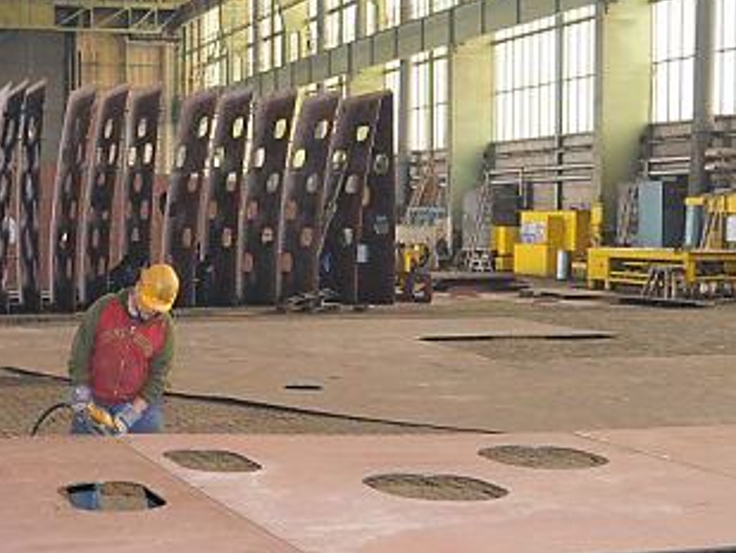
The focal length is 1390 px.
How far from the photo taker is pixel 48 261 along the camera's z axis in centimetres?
1666

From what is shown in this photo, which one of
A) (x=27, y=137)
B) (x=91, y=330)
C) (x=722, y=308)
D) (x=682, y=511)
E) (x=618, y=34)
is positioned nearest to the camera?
(x=682, y=511)

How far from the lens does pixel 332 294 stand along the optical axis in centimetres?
1816

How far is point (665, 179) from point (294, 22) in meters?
17.2

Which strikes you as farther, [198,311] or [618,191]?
[618,191]

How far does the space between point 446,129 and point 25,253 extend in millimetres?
17378

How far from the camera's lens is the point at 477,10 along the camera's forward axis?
29.7 m

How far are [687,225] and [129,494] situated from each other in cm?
1971

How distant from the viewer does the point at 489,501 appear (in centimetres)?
453

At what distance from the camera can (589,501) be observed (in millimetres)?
4496

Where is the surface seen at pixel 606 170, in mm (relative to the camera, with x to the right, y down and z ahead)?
(4432, -1993, 27213)

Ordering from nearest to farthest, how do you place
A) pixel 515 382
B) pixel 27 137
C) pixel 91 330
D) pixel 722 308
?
pixel 91 330 → pixel 515 382 → pixel 27 137 → pixel 722 308

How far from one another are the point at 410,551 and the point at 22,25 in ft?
129

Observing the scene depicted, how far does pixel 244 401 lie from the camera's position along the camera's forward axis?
30.4 ft

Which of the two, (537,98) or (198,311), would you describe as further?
(537,98)

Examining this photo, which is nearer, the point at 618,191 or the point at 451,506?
the point at 451,506

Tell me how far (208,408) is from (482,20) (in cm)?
2133

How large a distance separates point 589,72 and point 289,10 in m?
14.7

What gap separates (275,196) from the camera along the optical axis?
17.8 m

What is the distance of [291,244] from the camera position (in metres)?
17.9

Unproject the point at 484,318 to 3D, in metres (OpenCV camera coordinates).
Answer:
(1.40, 0.52, 17.41)

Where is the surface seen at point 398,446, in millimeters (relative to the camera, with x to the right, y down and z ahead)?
(114, 661, 5422)

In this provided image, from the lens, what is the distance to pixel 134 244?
54.5 feet
